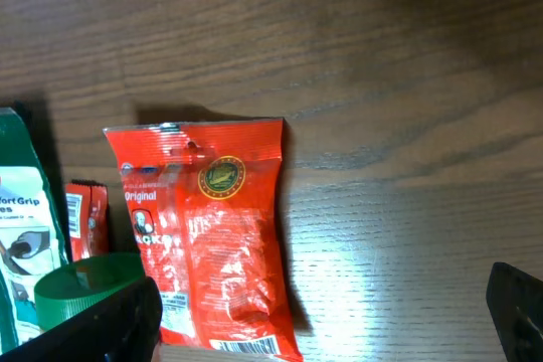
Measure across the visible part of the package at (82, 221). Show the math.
True size ≈ 2.8 cm
Opposite edges: (68, 221), (105, 221)
Size in pixels = 105 - 68 = 37 px
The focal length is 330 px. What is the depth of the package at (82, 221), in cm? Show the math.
Distance from the camera = focal length × true size / size in pixels = 330 × 2.8 / 37 = 25.0 cm
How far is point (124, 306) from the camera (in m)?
0.080
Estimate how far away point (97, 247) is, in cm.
24.6
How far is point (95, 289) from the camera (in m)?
0.201
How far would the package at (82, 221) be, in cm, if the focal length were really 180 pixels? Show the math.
Distance from the camera = focal length × true size / size in pixels = 180 × 2.8 / 37 = 13.6 cm
